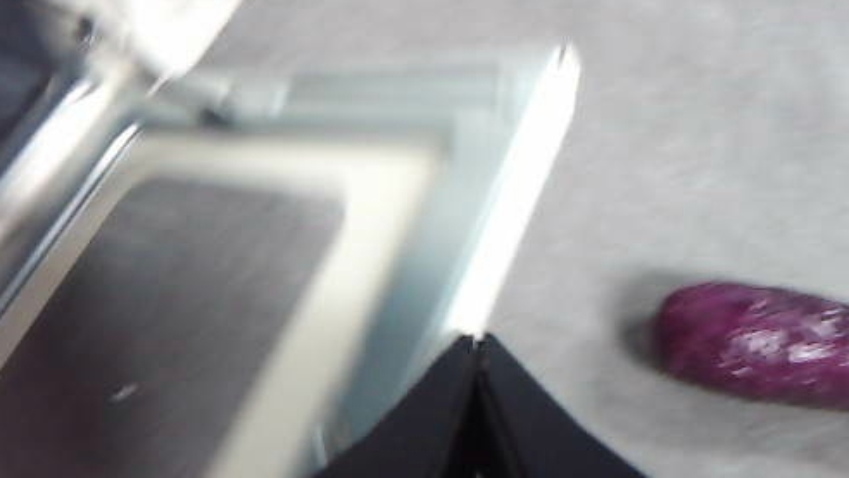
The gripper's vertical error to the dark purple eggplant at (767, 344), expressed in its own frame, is 64 mm down.
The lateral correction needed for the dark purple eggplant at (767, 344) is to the right.
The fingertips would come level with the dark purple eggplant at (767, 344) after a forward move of 122 mm.
